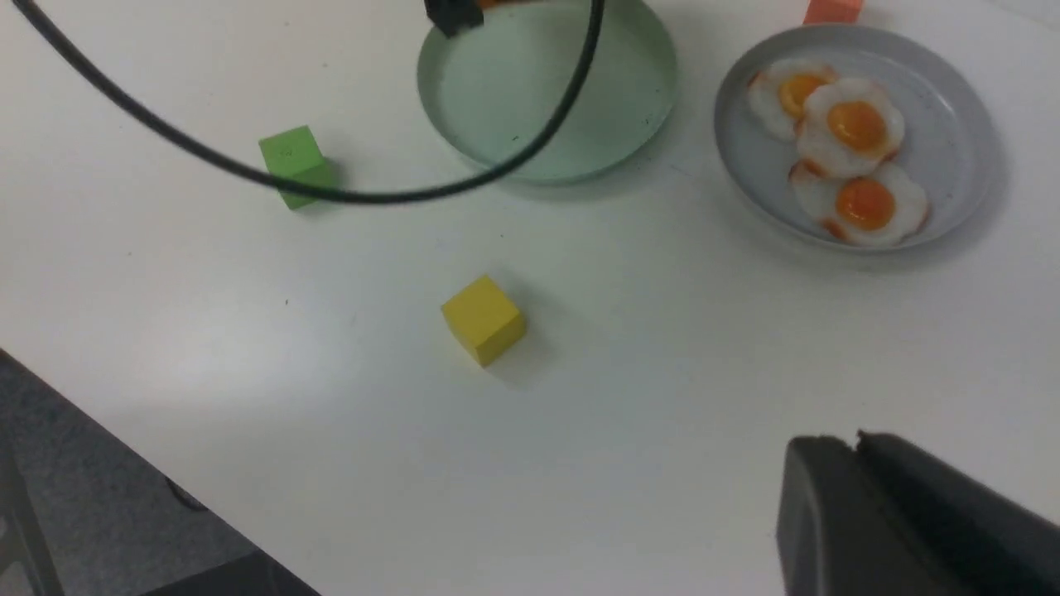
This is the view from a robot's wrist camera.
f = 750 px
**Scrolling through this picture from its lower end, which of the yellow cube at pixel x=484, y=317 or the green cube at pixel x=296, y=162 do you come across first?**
the yellow cube

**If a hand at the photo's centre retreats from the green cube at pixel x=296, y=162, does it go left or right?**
right

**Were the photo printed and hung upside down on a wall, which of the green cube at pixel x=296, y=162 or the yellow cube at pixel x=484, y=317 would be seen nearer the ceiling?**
the yellow cube

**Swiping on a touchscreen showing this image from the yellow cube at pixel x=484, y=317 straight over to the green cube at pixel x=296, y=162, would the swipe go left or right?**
left

